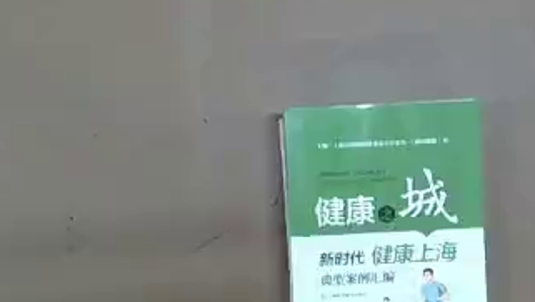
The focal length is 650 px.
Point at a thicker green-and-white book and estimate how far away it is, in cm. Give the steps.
Pixel: (387, 234)
Endpoints: (287, 245), (484, 236)
Apparent span = √((484 − 287)² + (245 − 236)²) = 197 px
True span ≈ 17.5 cm
Distance = focal length × true span ÷ apparent span = 650 × 17.5 ÷ 197 = 57.7 cm
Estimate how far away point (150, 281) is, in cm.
60.7
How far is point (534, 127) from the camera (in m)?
0.61
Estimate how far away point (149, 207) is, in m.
0.61
